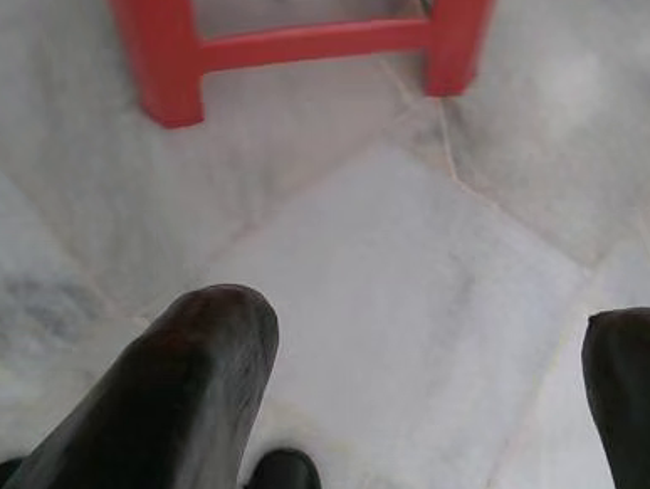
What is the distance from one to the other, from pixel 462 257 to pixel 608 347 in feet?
1.959

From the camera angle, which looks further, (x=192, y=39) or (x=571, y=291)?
(x=571, y=291)

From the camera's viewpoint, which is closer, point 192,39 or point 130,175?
point 192,39

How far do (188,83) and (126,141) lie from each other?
116 millimetres

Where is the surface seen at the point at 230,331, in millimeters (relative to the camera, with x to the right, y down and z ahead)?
(-12, 11, 84)

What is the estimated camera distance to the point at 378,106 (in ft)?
2.317

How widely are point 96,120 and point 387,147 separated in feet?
0.981

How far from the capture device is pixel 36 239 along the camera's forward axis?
0.688 m

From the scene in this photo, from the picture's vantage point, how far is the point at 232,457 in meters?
0.083

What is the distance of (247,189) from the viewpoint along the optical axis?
0.694m

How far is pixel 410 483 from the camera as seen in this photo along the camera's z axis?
0.644m

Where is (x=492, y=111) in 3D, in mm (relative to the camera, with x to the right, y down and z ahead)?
(178, -141, 704)

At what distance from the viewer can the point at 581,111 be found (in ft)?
2.306

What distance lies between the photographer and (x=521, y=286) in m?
0.674

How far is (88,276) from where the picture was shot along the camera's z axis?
681mm

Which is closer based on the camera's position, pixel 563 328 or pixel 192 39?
pixel 192 39

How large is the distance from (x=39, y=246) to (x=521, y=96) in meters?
0.519

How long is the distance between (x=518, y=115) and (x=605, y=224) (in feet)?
0.483

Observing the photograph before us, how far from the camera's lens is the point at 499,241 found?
2.238 feet

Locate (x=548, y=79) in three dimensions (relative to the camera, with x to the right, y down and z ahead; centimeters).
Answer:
(24.0, -17.6, 70.9)

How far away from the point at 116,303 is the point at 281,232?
0.177 metres
